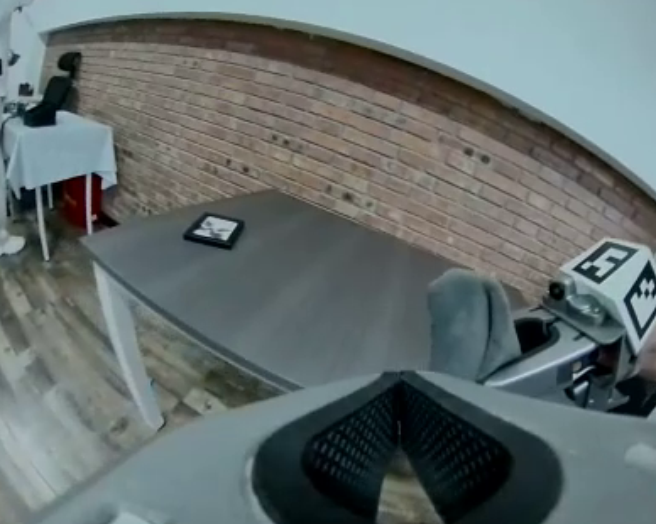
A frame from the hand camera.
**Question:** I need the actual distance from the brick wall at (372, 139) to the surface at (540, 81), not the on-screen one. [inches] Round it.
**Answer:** About 26 inches.

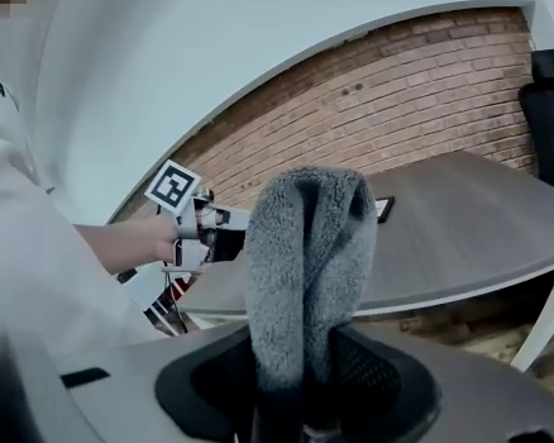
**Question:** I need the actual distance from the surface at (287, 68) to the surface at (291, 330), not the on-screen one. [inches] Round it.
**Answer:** About 45 inches.

